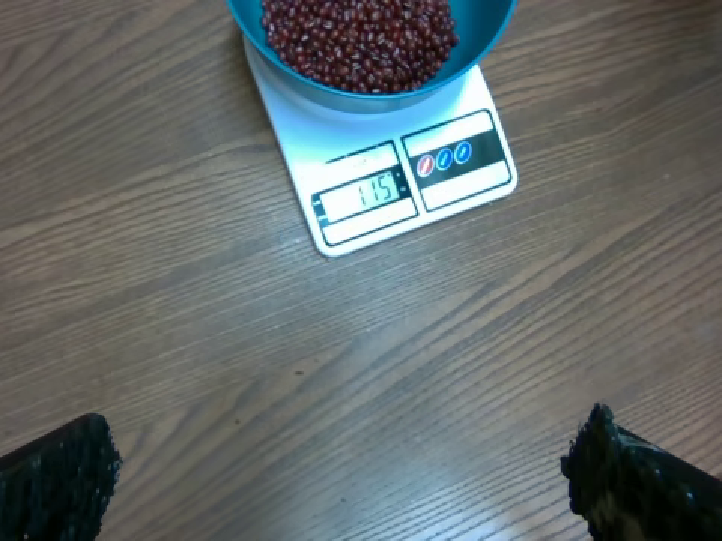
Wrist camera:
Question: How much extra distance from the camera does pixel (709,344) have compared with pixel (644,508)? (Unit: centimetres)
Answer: 29 centimeters

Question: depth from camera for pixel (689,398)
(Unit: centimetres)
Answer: 36 centimeters

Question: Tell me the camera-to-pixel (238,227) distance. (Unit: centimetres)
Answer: 34 centimeters

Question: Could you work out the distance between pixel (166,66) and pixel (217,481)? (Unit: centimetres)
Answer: 29 centimeters

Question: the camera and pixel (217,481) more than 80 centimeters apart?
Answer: no

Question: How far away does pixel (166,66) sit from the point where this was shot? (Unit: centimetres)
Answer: 35 centimeters

